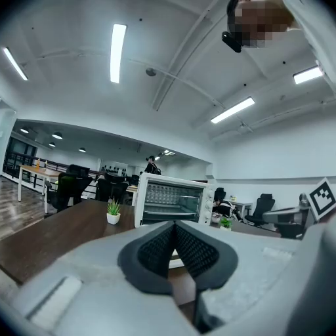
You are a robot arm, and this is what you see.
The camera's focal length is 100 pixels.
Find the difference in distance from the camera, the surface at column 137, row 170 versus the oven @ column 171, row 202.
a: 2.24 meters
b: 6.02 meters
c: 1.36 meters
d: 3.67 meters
d
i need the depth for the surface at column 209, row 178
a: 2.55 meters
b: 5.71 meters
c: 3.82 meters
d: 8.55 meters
c
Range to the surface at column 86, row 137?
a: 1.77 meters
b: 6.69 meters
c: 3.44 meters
c
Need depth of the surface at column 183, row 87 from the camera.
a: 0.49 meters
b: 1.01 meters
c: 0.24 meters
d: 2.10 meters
d
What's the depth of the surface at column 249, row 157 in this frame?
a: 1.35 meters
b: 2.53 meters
b
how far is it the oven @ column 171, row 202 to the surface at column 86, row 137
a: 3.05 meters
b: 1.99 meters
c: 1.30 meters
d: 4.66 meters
d
